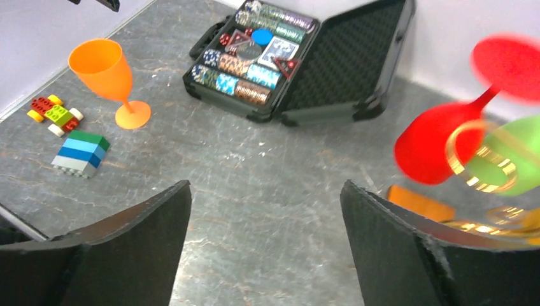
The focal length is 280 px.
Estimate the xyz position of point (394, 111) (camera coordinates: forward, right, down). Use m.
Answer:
(0.636, 0.292, -0.098)

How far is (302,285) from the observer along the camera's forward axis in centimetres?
45.5

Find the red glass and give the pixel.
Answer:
(430, 146)

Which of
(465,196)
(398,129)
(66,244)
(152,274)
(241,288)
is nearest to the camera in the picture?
(66,244)

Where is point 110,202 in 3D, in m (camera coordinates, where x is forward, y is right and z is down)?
(0.505, -0.292, 0.089)

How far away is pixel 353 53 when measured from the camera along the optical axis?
0.559 metres

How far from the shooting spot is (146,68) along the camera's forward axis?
663 mm

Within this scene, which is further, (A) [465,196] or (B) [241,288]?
(A) [465,196]

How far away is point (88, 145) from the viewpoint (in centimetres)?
52.4

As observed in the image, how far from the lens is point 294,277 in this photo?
0.460 m

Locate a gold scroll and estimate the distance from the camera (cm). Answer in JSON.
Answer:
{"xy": [474, 160], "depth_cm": 32.4}

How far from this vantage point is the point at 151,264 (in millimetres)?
99

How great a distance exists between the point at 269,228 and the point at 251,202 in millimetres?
60

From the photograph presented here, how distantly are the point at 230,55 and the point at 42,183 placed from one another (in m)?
0.448

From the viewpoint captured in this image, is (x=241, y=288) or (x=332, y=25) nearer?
(x=241, y=288)

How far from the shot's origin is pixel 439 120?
0.304m

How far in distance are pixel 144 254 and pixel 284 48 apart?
0.612 metres

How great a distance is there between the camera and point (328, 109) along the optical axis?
463 millimetres

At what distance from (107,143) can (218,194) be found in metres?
0.253
